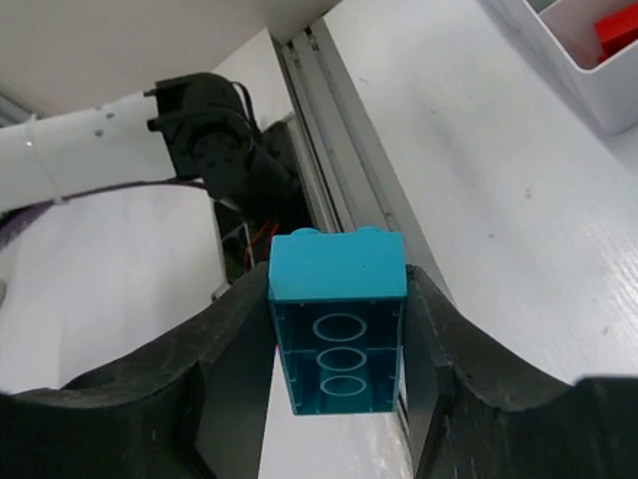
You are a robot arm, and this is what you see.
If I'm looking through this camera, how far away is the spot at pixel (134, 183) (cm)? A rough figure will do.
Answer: It's 48 centimetres away.
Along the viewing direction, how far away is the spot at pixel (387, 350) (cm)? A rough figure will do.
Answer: About 15 centimetres from the camera.
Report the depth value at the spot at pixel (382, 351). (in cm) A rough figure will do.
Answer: I'd estimate 15 centimetres.
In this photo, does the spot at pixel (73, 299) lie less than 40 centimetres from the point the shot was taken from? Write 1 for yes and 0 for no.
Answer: 0
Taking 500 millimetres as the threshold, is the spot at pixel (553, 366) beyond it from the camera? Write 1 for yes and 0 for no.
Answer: 0
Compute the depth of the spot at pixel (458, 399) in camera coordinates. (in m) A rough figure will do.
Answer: Estimated at 0.06 metres.
